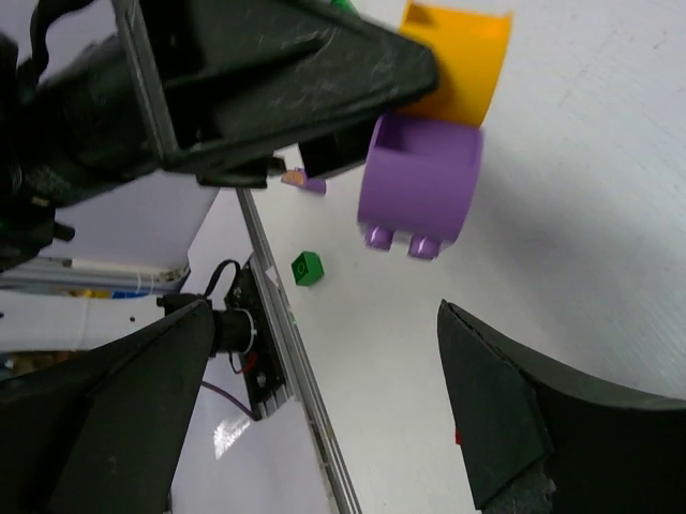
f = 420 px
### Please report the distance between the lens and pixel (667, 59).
Somewhere near 0.263 m.

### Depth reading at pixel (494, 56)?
0.118 m.

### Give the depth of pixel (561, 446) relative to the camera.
0.067 m from the camera.

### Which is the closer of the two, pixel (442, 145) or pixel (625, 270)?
Pixel (442, 145), by the look of it.

